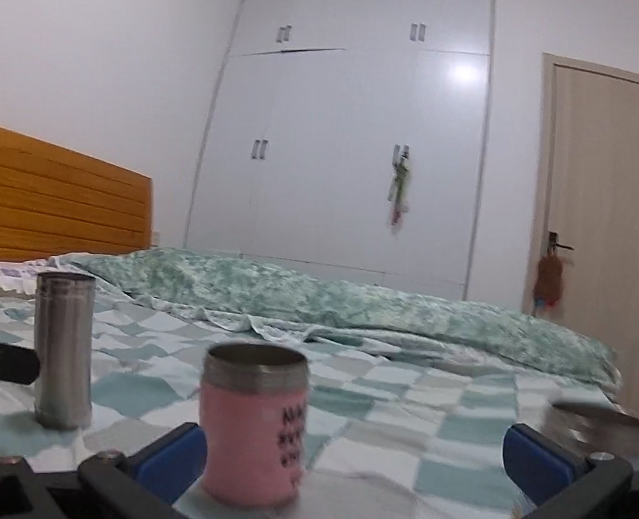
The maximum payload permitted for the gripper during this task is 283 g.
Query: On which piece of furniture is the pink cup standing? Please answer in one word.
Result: Bed
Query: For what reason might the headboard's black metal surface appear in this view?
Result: The headboard is orange-brown wood, not black metal.
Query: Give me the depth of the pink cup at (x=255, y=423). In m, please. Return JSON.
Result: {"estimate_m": 0.29}
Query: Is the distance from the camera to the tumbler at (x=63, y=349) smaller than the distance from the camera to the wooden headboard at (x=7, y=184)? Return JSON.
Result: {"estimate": true}
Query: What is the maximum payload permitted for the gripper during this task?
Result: 283 g
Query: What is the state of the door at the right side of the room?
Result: The door is shut.
